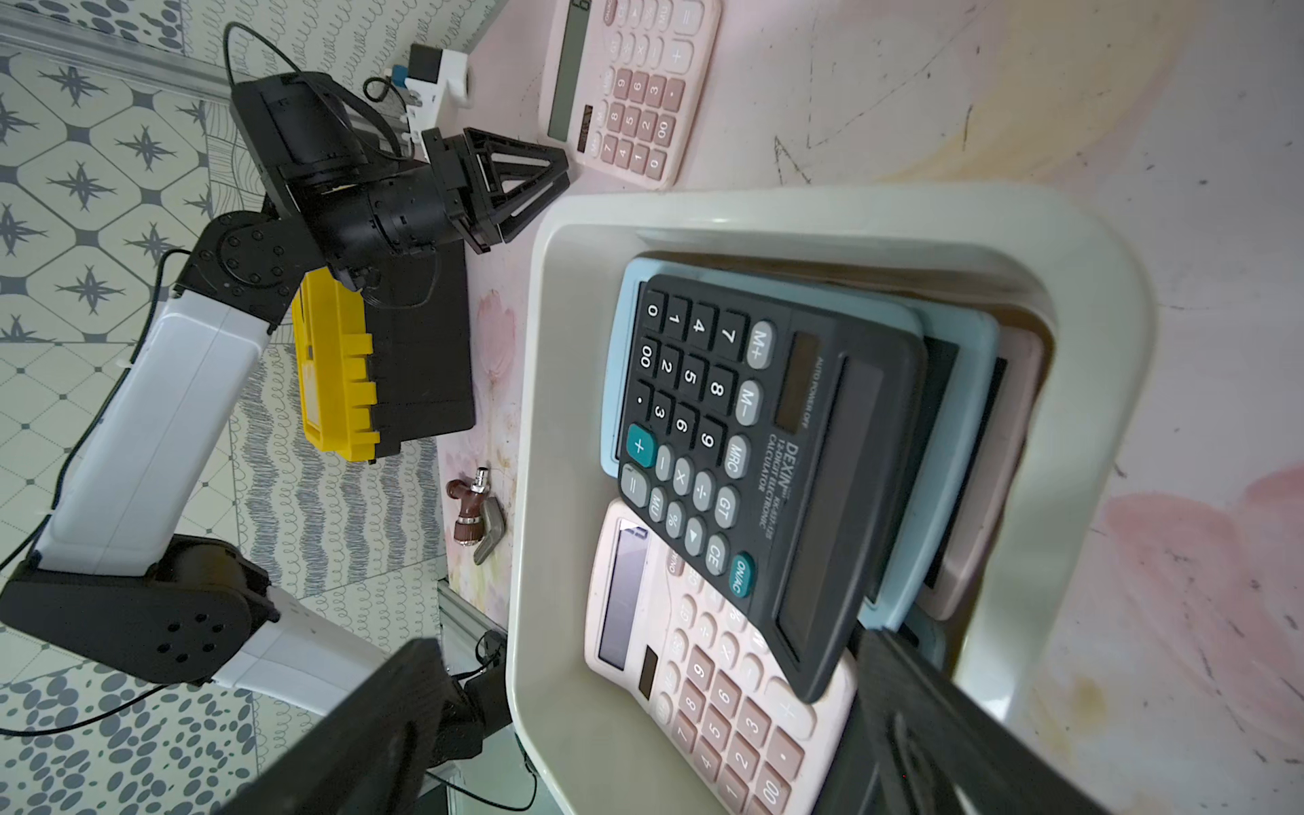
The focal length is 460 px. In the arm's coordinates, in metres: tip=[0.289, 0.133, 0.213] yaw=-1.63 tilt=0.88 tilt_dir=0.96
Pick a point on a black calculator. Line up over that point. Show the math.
Black calculator: at (771, 392)
Where the gripper would land: (820, 556)
Error right in the picture ~ -0.025 m
Error up in the picture ~ 0.050 m
Picture right, in the arm's axes = (cos(yaw), sin(yaw)) = (cos(-1.63), sin(-1.63)) = (-0.059, -0.998)
Picture up, in the arm's axes = (-sin(yaw), cos(yaw)) = (0.998, -0.059)
Move = error right * picture right + error up * picture up = -0.025 * (-0.059, -0.998) + 0.050 * (0.998, -0.059) = (0.051, 0.022) m
Goal = tip + move = (0.289, 0.133) + (0.051, 0.022) = (0.340, 0.155) m
Length of the move = sqrt(0.051**2 + 0.022**2) = 0.056 m
Already lined up (within 0.02 m)? 0.056 >= 0.02, so no
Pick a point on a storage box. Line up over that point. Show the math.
Storage box: at (1002, 247)
Where the gripper would land: (820, 556)
Error right in the picture ~ 0.048 m
Error up in the picture ~ 0.080 m
Picture right, in the arm's axes = (cos(yaw), sin(yaw)) = (cos(-1.63), sin(-1.63)) = (-0.059, -0.998)
Picture up, in the arm's axes = (-sin(yaw), cos(yaw)) = (0.998, -0.059)
Move = error right * picture right + error up * picture up = 0.048 * (-0.059, -0.998) + 0.080 * (0.998, -0.059) = (0.077, -0.053) m
Goal = tip + move = (0.289, 0.133) + (0.077, -0.053) = (0.366, 0.080) m
Length of the move = sqrt(0.077**2 + (-0.053)**2) = 0.093 m
Already lined up (within 0.02 m)? 0.093 >= 0.02, so no
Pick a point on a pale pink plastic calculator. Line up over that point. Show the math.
Pale pink plastic calculator: at (627, 49)
Where the gripper would land: (820, 556)
Error right in the picture ~ -0.200 m
Error up in the picture ~ 0.284 m
Picture right, in the arm's axes = (cos(yaw), sin(yaw)) = (cos(-1.63), sin(-1.63)) = (-0.059, -0.998)
Picture up, in the arm's axes = (-sin(yaw), cos(yaw)) = (0.998, -0.059)
Move = error right * picture right + error up * picture up = -0.200 * (-0.059, -0.998) + 0.284 * (0.998, -0.059) = (0.295, 0.183) m
Goal = tip + move = (0.289, 0.133) + (0.295, 0.183) = (0.584, 0.316) m
Length of the move = sqrt(0.295**2 + 0.183**2) = 0.347 m
Already lined up (within 0.02 m)? 0.347 >= 0.02, so no
